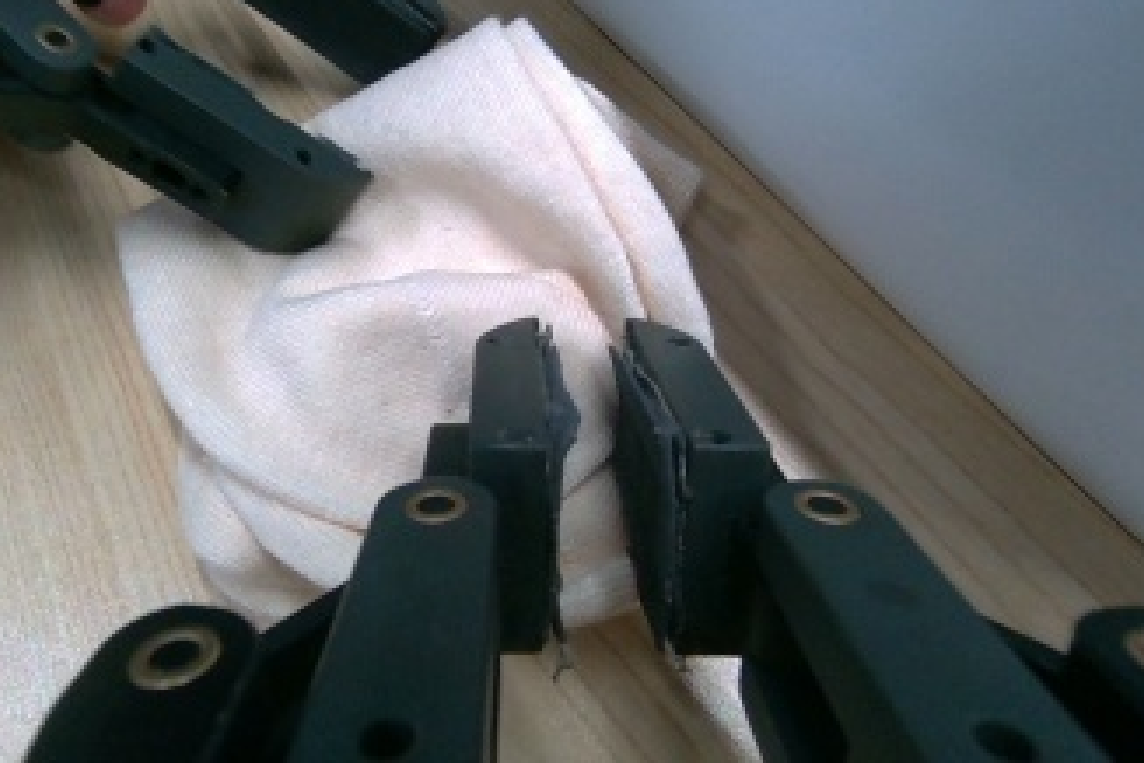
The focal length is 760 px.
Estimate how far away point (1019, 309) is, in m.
0.097
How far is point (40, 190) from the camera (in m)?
0.168
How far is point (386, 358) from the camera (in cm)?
9.9
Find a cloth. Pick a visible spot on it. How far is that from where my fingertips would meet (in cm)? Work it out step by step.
Where the fingertips would meet: at (576, 386), depth ≈ 11.2 cm
Cloth: at (509, 225), depth ≈ 10.6 cm
Forward = object depth - fingertip depth = 10.6 - 11.2 = -0.6 cm
Right of the fingertips ≈ -1.0 cm
Down from the fingertips ≈ -2.3 cm
Straight-line distance = sqrt(forward^2 + right^2 + down^2) = sqrt((-0.6)^2 + (-1.0)^2 + (-2.3)^2) = 2.6 cm
